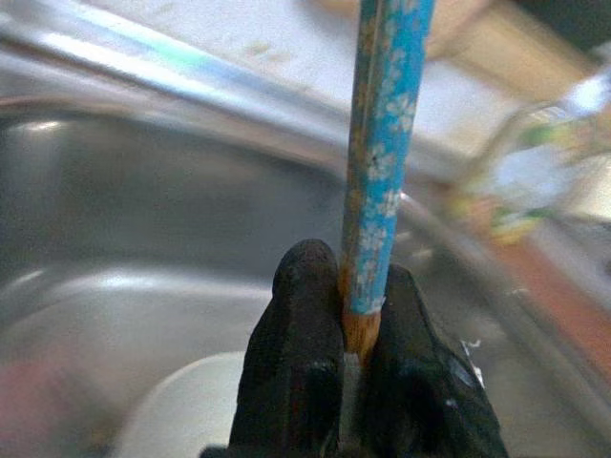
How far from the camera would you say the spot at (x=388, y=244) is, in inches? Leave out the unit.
2.4
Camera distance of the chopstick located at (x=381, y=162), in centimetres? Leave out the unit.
5.7
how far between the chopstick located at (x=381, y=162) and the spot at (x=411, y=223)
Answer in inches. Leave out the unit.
11.4
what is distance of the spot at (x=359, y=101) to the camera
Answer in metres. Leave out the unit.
0.058
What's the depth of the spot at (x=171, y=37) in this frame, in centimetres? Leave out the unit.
30.5
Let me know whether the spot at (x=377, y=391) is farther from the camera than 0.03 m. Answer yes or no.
yes
